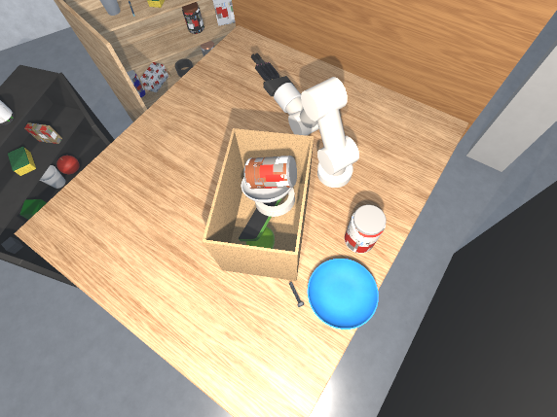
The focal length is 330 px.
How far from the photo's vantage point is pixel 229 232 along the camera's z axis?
87.2 cm

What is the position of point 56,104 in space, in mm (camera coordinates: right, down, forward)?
(-891, -419, 1318)

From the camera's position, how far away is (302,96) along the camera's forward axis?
32.24 inches

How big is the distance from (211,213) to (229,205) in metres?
0.137

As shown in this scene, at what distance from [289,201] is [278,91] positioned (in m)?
0.400

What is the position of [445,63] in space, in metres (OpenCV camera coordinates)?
(0.486, -0.422, 0.950)

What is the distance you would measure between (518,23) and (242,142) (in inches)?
28.22

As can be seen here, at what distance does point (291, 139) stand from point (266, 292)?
39.3 cm

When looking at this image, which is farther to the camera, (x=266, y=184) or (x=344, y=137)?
(x=344, y=137)

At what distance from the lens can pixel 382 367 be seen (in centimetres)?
150.6

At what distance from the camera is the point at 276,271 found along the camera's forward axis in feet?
2.614

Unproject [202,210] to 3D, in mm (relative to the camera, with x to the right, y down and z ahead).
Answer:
(-223, 6, 954)

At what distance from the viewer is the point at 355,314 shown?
0.799 meters

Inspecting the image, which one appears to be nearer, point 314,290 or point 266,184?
point 266,184

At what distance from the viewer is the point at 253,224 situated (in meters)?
0.837

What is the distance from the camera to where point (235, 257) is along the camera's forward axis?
73.7 centimetres

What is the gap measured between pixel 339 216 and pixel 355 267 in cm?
16.3

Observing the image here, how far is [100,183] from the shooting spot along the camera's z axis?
1.010m

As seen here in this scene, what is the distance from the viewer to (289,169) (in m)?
0.730

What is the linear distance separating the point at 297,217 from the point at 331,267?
0.577ft
